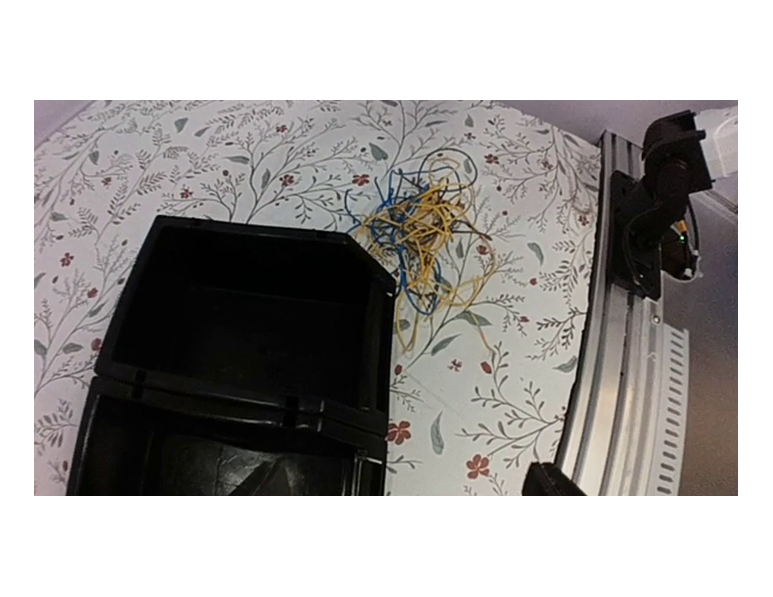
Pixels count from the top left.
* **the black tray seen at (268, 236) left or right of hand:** left
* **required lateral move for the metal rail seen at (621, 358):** right
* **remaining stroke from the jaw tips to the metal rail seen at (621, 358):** 0.21 metres
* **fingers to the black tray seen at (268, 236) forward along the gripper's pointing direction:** 0.18 metres
